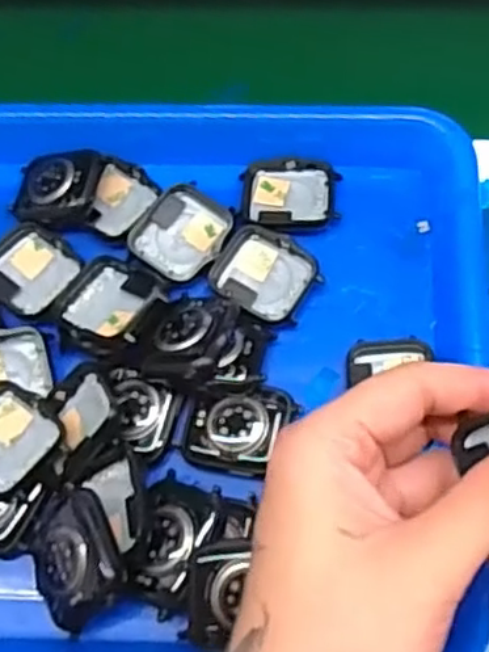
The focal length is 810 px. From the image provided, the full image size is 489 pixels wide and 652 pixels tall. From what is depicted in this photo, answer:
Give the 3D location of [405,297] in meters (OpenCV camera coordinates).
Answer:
(0.073, -0.014, 0.358)

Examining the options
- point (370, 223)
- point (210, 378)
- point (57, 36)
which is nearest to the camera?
point (210, 378)

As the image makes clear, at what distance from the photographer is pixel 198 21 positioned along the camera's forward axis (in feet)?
5.43

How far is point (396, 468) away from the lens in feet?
0.89

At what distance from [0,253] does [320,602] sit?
0.24 meters

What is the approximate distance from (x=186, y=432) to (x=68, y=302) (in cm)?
7.8

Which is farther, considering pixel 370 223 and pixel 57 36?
pixel 57 36

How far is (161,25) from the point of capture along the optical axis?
168.0 centimetres

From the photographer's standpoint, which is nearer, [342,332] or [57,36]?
[342,332]

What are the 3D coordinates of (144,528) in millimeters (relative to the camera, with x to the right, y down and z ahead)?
(-36, 73, 315)

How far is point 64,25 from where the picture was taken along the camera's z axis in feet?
5.71

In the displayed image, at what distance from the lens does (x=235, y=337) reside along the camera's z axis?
0.34 metres

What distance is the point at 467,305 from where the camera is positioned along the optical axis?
329mm

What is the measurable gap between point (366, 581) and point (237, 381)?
13.1 cm

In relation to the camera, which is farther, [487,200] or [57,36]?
[57,36]

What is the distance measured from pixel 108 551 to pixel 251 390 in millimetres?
82

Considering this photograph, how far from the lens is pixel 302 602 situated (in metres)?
0.22

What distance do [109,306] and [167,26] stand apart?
1457 mm

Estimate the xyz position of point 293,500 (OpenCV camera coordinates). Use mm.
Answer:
(15, 49, 236)

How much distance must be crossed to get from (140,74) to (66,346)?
1466mm

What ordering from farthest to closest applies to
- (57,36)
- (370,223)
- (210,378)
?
(57,36) → (370,223) → (210,378)

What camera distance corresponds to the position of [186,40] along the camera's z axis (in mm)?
1671

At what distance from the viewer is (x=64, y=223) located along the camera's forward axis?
382 mm
